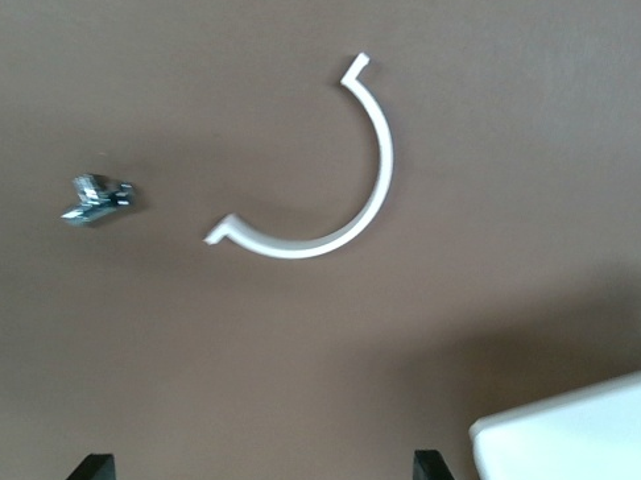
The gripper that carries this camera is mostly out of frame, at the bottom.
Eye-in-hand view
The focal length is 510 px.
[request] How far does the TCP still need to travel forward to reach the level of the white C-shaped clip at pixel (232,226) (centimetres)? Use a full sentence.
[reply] Along the gripper's pointing direction, the white C-shaped clip at pixel (232,226) lies ahead of the fingertips by 28 centimetres.
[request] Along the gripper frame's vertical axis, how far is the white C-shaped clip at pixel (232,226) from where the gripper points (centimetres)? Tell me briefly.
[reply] It's 8 centimetres up in the gripper's frame.
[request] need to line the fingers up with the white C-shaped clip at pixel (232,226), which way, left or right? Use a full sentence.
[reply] In this image, the white C-shaped clip at pixel (232,226) sits on the gripper's left.
